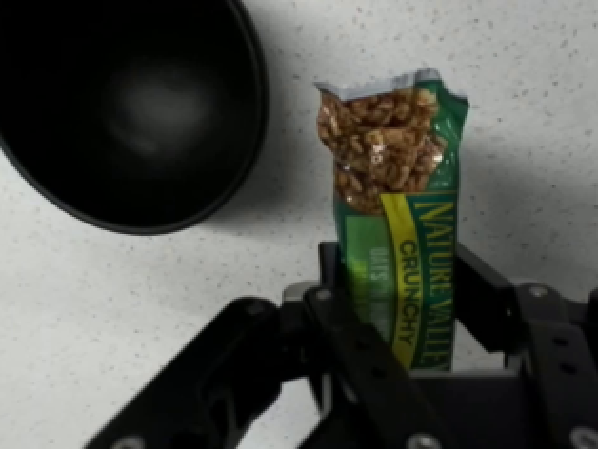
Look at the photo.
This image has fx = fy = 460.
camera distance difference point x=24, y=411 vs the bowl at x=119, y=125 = 4.2 inches
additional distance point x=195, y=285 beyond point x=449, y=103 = 5.9 inches
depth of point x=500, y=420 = 3.3 inches
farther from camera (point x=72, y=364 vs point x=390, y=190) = Point x=72, y=364
